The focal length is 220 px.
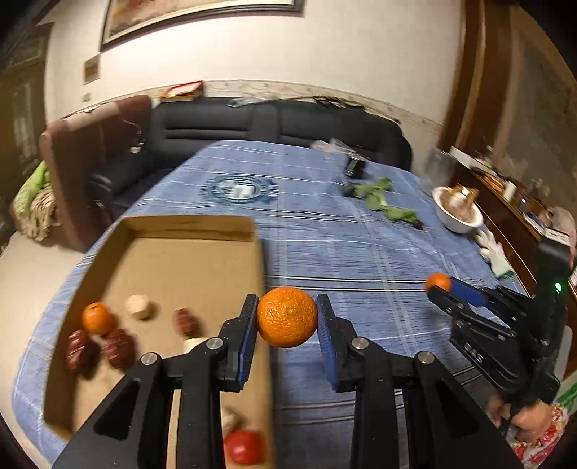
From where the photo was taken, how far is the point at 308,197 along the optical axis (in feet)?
1.427

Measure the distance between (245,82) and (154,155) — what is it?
2.697 feet

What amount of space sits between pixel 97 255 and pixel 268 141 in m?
1.238

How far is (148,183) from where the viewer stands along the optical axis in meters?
1.128

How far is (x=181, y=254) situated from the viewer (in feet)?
0.883

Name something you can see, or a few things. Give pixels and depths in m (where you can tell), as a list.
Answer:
- red fruit (244, 447)
- cardboard box (195, 227): 0.286 m

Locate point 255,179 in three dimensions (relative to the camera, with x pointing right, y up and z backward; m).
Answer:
(-0.070, 0.139, -0.468)

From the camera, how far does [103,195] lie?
95.4 centimetres

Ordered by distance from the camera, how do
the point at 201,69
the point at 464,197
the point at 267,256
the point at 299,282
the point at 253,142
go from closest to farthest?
the point at 299,282
the point at 267,256
the point at 464,197
the point at 253,142
the point at 201,69

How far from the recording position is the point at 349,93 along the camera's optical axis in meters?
1.241

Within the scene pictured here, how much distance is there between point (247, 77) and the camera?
1.228 metres

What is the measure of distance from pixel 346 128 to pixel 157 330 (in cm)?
137.7

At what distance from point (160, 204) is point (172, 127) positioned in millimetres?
1272

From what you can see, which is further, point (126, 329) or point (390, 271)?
point (390, 271)

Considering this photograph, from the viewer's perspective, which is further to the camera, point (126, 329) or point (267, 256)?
point (267, 256)

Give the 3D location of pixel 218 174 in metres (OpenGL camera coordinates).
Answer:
(-0.155, 0.155, -0.466)

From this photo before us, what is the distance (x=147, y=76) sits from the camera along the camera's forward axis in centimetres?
116.8

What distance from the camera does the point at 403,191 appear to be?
542 millimetres
